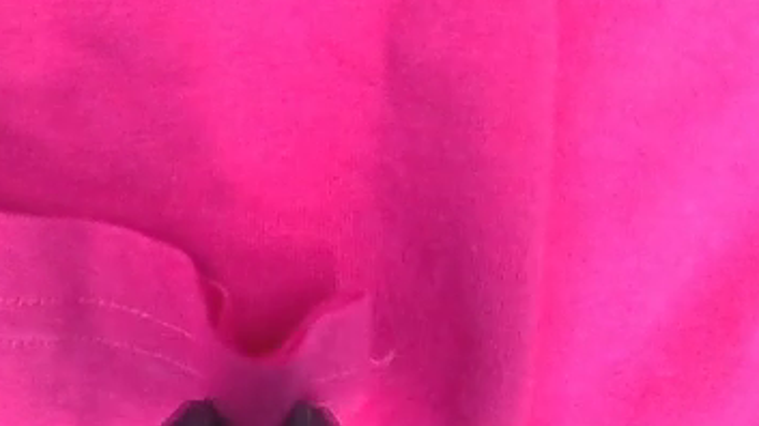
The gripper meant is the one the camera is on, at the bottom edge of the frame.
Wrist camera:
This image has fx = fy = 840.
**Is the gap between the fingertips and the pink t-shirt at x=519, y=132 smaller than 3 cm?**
No.

